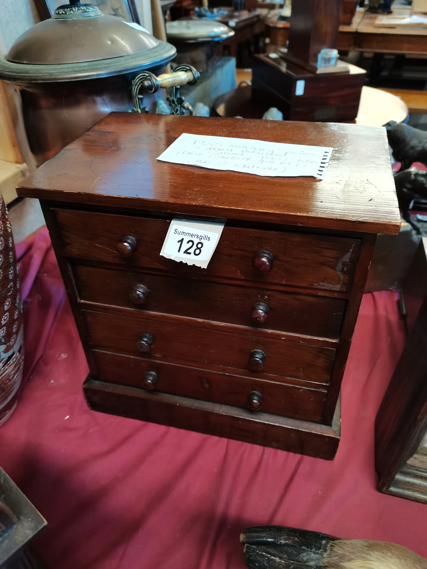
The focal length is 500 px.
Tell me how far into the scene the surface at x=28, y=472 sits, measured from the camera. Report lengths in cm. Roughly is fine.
67
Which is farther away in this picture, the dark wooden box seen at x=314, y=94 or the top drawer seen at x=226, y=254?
dark wooden box
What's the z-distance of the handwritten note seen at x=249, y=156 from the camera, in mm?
546
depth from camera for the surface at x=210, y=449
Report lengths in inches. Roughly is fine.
27
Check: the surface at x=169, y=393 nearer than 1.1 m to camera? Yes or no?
Yes.
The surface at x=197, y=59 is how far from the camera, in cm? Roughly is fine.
135
